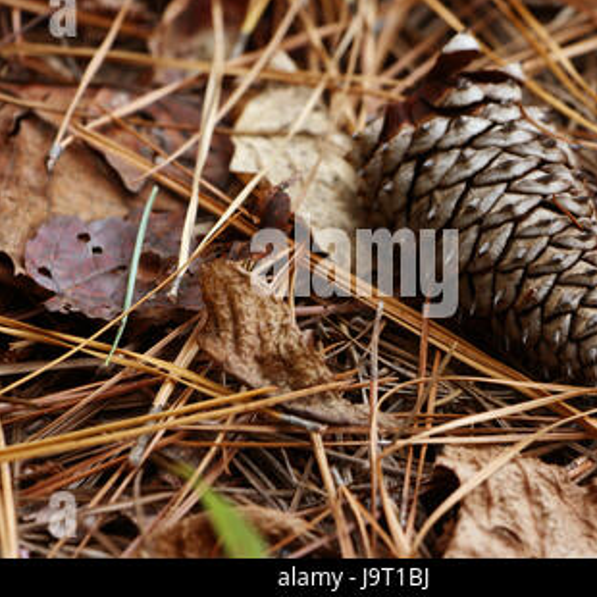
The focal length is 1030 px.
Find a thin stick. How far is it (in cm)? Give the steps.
Location: (133, 270)
Edges: (108, 364), (155, 185)
Span in the image = sqrt((155 - 108)**2 + (364 - 185)**2) = 185 px
Physical span ~ 4.4 cm
Depth = focal length * physical span / span in the image = 1030 * 4.4 / 185 = 24.5 cm
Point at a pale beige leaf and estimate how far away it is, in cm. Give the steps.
Location: (301, 158)
Edges: (259, 93), (347, 264)
Span in the image = sqrt((347 - 259)**2 + (264 - 93)**2) = 192 px
Physical span ~ 5.1 cm
Depth = focal length * physical span / span in the image = 1030 * 5.1 / 192 = 27.4 cm
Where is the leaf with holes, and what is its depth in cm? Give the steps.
Location: (106, 264)
Edges: (25, 259), (191, 270)
Span in the image = sqrt((191 - 25)**2 + (270 - 259)**2) = 166 px
Physical span ~ 3.9 cm
Depth = focal length * physical span / span in the image = 1030 * 3.9 / 166 = 24.2 cm
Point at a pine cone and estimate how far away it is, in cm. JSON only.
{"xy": [503, 216], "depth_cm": 23.7}
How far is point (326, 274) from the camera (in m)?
0.247
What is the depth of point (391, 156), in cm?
25.0
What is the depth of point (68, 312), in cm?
23.0
